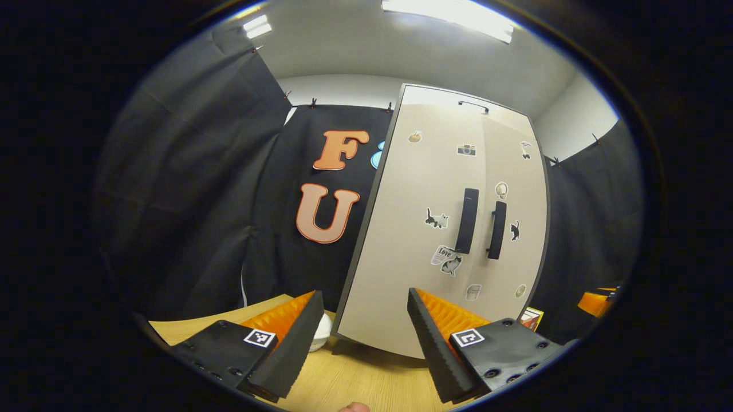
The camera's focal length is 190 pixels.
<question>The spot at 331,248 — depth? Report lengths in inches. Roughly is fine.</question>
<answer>36 inches</answer>
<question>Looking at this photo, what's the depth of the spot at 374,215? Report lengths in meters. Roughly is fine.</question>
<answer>0.46 meters</answer>
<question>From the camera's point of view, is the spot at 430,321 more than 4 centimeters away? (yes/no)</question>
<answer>yes</answer>
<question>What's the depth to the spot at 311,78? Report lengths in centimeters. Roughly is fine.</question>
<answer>205 centimeters</answer>
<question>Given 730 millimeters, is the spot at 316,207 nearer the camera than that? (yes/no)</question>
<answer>no</answer>
